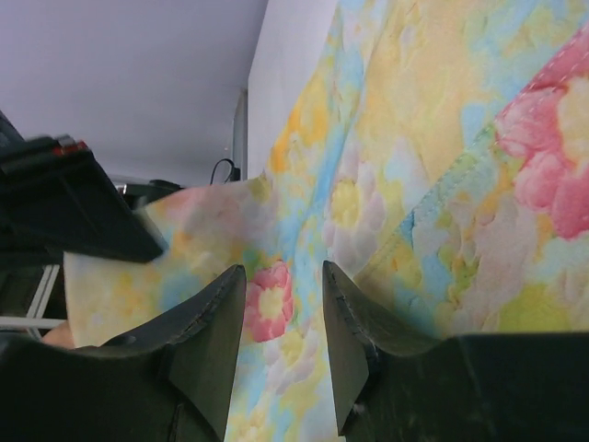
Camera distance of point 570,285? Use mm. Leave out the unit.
67
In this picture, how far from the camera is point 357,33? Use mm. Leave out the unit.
164
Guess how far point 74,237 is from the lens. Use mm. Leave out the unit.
226
